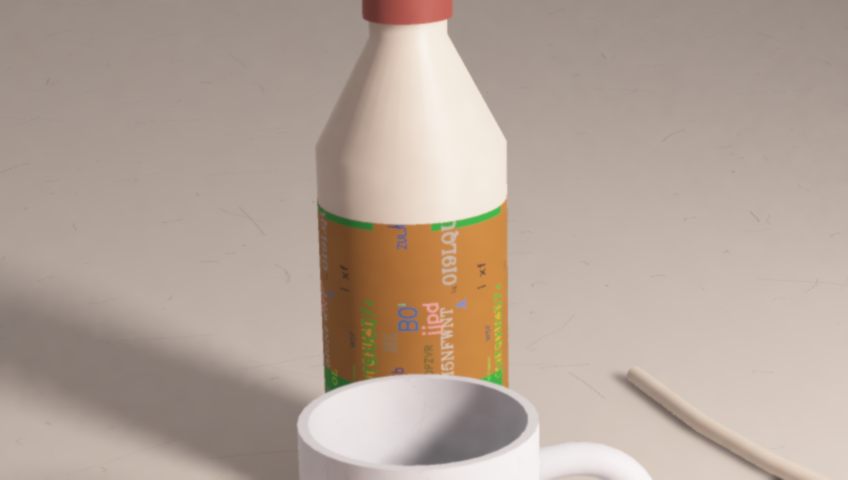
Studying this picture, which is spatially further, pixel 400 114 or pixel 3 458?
pixel 3 458

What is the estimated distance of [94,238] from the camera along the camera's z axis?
3.215ft

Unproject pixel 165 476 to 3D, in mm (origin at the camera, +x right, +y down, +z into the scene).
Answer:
(-95, 87, 703)

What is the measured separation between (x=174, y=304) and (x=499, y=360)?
10.59 inches

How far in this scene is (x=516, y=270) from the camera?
3.009ft

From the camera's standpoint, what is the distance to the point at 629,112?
1205 millimetres

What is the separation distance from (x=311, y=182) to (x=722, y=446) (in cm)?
40.8

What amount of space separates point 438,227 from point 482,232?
0.018 m

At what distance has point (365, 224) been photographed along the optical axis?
0.623 m

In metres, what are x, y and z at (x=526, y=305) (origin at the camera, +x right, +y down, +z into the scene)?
(0.047, 0.030, 0.870)

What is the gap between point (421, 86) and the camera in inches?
24.37

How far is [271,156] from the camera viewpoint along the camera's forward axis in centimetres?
112.4

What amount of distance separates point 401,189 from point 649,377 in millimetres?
193

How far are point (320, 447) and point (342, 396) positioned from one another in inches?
1.56

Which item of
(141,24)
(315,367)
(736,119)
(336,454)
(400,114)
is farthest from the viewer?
(141,24)

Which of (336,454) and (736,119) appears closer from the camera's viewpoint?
(336,454)

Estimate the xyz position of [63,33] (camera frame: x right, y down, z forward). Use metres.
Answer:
(-0.280, -0.160, 1.481)

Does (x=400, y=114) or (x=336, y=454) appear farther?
(x=400, y=114)

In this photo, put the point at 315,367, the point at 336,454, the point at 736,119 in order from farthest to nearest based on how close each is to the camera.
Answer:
the point at 736,119
the point at 315,367
the point at 336,454

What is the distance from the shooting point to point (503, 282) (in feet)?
2.127

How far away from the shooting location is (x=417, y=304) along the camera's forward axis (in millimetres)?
628

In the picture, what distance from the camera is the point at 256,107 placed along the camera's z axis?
123.9cm

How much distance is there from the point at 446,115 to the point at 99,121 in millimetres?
632
